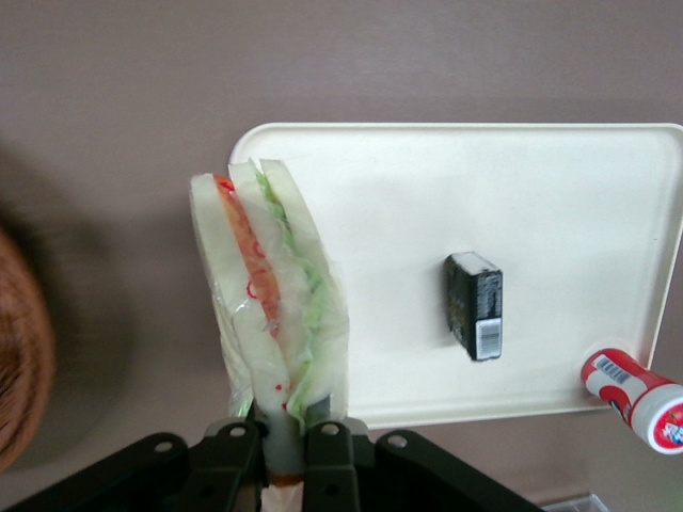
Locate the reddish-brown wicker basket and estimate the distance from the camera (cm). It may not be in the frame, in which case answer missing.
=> (20, 353), 27.9 centimeters
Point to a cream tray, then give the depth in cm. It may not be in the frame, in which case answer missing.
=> (554, 204), 34.8 centimeters
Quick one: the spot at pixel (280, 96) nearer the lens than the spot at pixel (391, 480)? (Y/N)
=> N
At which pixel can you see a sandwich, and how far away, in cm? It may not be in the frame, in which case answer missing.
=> (273, 294), 17.1 centimeters
